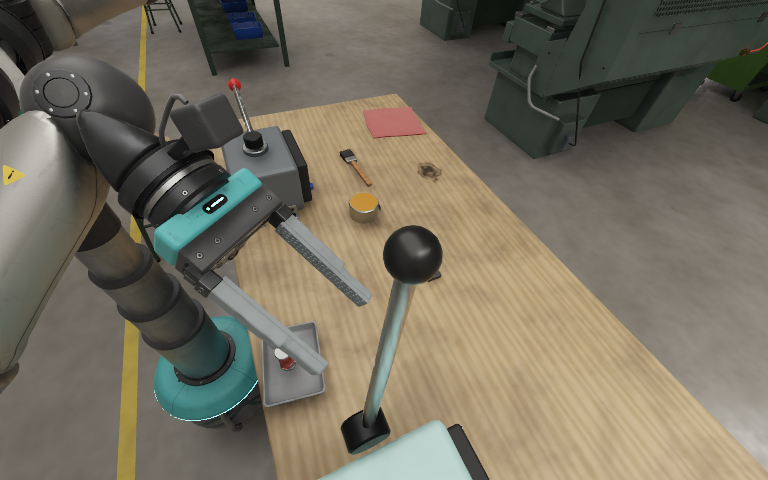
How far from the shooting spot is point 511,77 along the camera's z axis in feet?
8.448

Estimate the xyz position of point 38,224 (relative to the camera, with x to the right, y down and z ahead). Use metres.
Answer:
(-0.211, -0.009, 0.201)

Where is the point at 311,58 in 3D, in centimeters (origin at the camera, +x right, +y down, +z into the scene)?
(-84.0, -210.2, 382.0)

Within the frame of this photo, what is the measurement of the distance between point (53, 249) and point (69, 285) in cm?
210.1

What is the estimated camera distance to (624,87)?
2668mm

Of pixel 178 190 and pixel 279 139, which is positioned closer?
pixel 178 190

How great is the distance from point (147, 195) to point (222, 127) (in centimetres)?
7.8

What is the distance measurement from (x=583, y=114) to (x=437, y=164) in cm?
199.8

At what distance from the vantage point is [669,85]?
2738 mm

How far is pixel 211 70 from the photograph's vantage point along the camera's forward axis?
336.1 centimetres

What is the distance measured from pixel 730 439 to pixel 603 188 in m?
2.219

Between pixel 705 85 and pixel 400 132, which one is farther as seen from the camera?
pixel 705 85

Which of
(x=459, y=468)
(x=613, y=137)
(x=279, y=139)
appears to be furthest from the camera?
(x=613, y=137)

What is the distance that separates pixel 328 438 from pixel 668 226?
8.712 feet

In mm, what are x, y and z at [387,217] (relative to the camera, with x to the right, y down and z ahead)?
(11, -69, 1016)

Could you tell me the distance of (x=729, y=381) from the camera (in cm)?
156.5

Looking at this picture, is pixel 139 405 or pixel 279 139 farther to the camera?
pixel 139 405

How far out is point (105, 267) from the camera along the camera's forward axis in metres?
0.667

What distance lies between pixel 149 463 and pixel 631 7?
9.850 feet

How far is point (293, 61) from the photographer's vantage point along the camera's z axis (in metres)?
3.740

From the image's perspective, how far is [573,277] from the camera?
2.951 feet

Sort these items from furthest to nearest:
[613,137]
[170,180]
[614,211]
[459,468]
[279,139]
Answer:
[613,137], [614,211], [279,139], [459,468], [170,180]

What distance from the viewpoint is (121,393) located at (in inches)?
55.21
